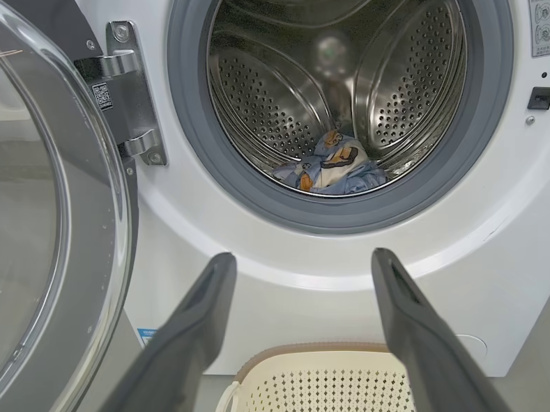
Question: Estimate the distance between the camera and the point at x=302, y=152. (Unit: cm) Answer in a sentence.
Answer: In camera coordinates, the point at x=302, y=152 has a depth of 69.9 centimetres.

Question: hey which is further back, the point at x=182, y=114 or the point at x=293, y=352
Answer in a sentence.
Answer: Between the point at x=182, y=114 and the point at x=293, y=352, the more distant from the lens is the point at x=293, y=352.

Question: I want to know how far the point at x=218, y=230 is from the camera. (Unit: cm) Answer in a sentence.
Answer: In this image, the depth of the point at x=218, y=230 is roughly 42.7 centimetres.

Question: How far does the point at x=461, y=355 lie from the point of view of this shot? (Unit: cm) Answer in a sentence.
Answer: Looking through the camera, the point at x=461, y=355 is about 6.4 centimetres away.

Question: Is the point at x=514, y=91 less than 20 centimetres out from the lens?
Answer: nope

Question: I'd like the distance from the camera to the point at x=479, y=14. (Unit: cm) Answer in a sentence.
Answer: The point at x=479, y=14 has a depth from the camera of 27.3 centimetres.

